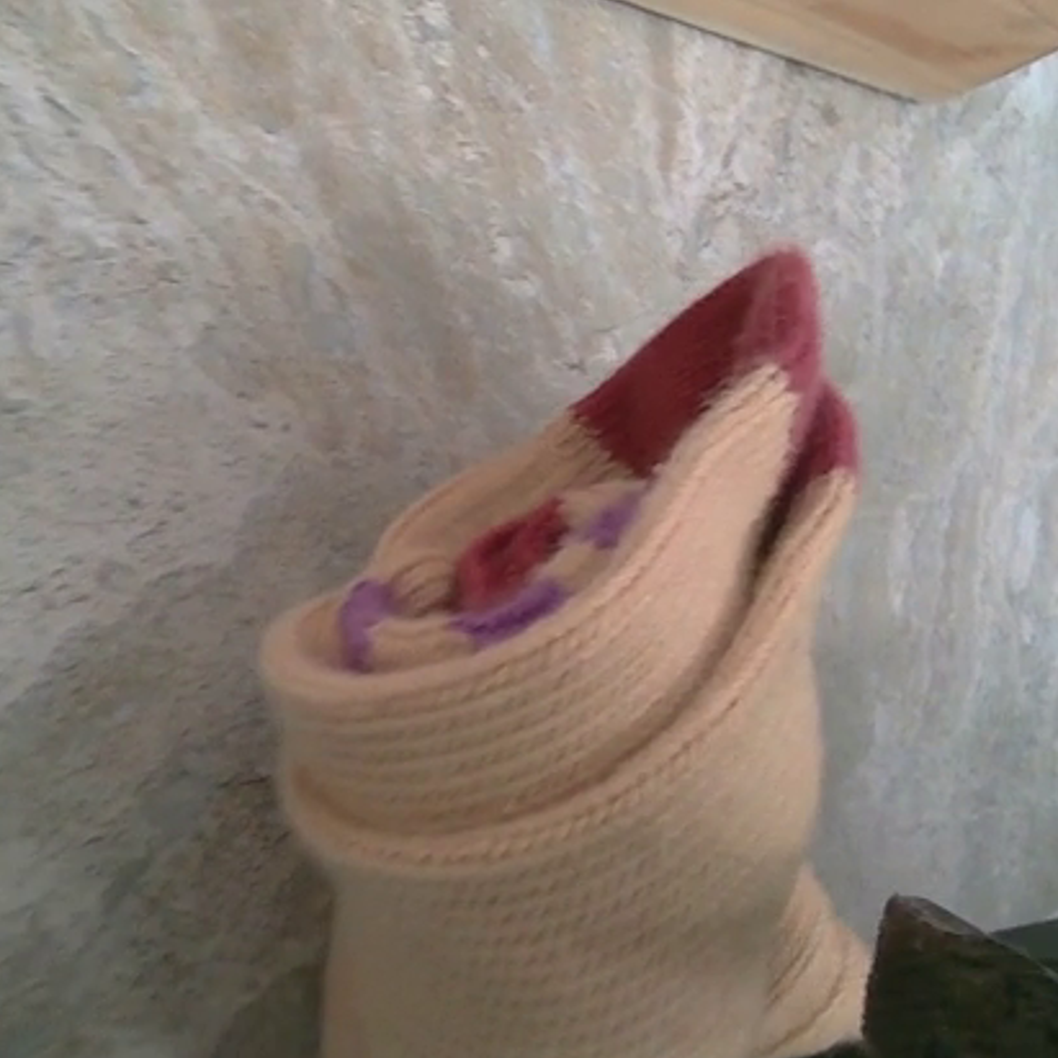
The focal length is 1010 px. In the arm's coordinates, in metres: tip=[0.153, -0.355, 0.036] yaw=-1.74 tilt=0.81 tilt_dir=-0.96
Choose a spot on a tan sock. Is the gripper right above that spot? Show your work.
Tan sock: at (549, 768)
Going straight down, the gripper lands at: (415, 959)
Gap right in the image ≈ -0.001 m
Gap up in the image ≈ 0.019 m
Image right, in the arm's axes = (cos(yaw), sin(yaw)) = (cos(-1.74), sin(-1.74)) = (-0.168, -0.986)
Image up, in the arm's axes = (-sin(yaw), cos(yaw)) = (0.986, -0.168)
Move = gap right × image right + gap up × image up = -0.001 × (-0.168, -0.986) + 0.019 × (0.986, -0.168) = (0.019, -0.002) m
Goal = tip + move = (0.153, -0.355) + (0.019, -0.002) = (0.172, -0.357) m
Length of the move = √(0.019² + (-0.002)²) = 0.019 m
Lined up (within 0.02 m)? 0.019 < 0.02, so yes
